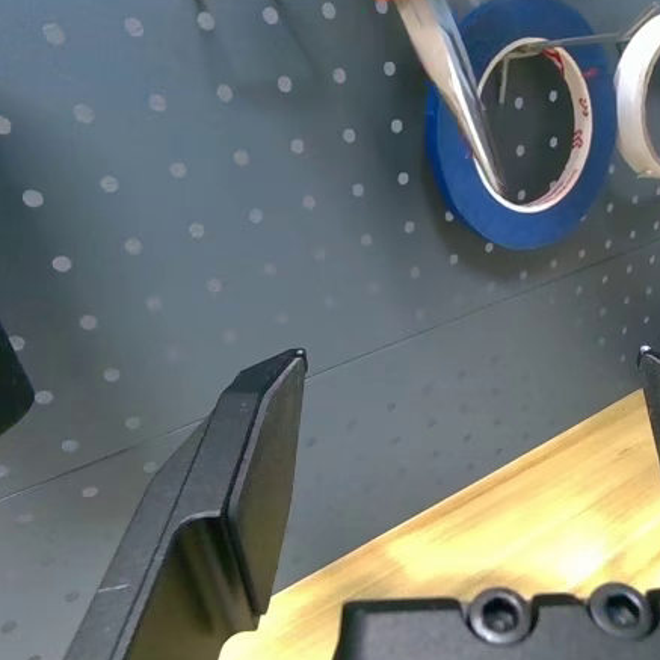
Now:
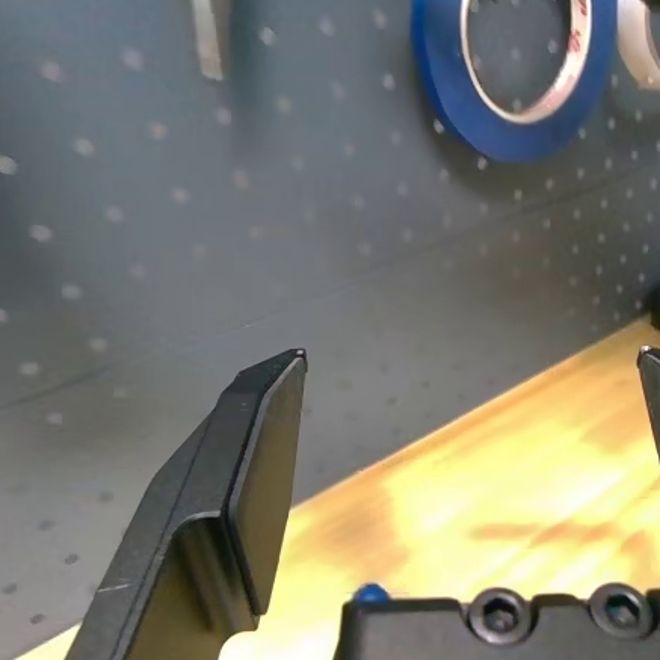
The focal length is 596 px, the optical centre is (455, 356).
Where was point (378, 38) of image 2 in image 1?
[394, 142]
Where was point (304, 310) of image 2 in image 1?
[321, 386]
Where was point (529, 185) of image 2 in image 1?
[534, 265]
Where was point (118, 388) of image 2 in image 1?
[146, 463]
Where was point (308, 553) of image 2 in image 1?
[316, 625]
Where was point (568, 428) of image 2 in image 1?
[574, 496]
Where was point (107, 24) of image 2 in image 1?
[157, 142]
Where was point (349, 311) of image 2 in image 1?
[364, 386]
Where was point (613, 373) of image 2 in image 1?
[618, 441]
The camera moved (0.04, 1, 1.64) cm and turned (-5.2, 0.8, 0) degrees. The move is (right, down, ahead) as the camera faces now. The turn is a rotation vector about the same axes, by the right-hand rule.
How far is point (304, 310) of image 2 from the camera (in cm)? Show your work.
Match in image 1: (321, 386)
Lens distortion: small
With the camera's turn undone = (321, 386) rotated by (5.2, -0.8, 0) degrees = (312, 332)
Shift in y = 332 - 310 = 22 px
Pixels from centre = 332 - 356 = -24 px
Depth = (focal length · move down - pixels from centre · move ahead) / shift = (596 · 1 - (-24) · 1.64) / 22 = (596 - (-39.36)) / 22 = 635.36 / 22 = 28.9 cm
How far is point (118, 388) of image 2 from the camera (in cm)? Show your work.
Match in image 1: (146, 463)
Lens distortion: small
With the camera's turn undone = (146, 463) rotated by (5.2, -0.8, 0) degrees = (139, 408)
Shift in x = 139 - 118 = 21 px
Pixels from centre = 139 - 455 = -316 px
Depth = (focal length · move right - pixels from centre · move ahead) / shift = (596 · 0.04 - (-316) · 1.64) / 21 = (23.84 - (-518.24)) / 21 = 542.08 / 21 = 25.8 cm
